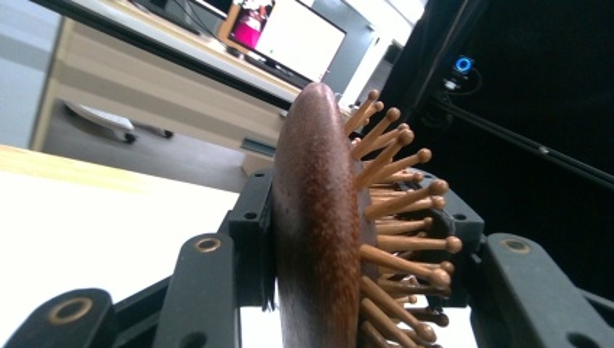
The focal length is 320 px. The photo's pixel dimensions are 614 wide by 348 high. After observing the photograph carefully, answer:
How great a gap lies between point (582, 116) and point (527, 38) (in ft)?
1.341

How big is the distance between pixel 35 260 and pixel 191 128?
1.296 meters

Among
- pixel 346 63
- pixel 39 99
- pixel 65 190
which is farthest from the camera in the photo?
pixel 346 63

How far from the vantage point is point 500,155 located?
1351 mm

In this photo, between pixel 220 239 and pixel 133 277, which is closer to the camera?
pixel 220 239

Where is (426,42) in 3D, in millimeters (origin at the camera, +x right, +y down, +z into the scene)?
(543, -601, 1433)

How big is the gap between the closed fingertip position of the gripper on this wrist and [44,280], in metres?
0.277

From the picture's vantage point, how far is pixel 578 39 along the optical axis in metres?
1.176

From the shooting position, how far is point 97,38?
1135 mm

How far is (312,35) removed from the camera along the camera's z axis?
1816 mm

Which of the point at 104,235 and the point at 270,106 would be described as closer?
the point at 104,235

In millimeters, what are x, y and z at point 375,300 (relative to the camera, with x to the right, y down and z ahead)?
(17, 32, 79)

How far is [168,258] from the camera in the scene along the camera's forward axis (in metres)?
0.343

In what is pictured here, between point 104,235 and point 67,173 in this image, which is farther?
point 67,173

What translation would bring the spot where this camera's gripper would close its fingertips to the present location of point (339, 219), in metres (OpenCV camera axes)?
(-0.003, 0.002, -0.045)

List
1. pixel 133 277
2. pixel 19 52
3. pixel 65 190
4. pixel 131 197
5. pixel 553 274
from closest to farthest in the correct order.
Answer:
pixel 553 274
pixel 133 277
pixel 65 190
pixel 131 197
pixel 19 52

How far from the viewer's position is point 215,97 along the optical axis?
4.739ft

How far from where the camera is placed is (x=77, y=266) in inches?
11.04

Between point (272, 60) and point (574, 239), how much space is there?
1620mm

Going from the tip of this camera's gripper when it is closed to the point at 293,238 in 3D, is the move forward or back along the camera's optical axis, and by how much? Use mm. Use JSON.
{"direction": "back", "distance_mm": 41}

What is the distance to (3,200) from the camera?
303 mm

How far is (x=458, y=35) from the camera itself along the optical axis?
1.421 m

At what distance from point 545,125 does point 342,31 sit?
1.168m

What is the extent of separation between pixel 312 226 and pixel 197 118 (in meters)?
1.520

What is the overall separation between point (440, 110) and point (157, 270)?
1.549 m

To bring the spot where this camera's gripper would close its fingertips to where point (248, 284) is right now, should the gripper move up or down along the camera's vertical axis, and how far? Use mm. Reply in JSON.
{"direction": "down", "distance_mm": 22}

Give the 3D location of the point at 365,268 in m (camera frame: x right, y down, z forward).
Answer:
(0.015, 0.025, 0.083)
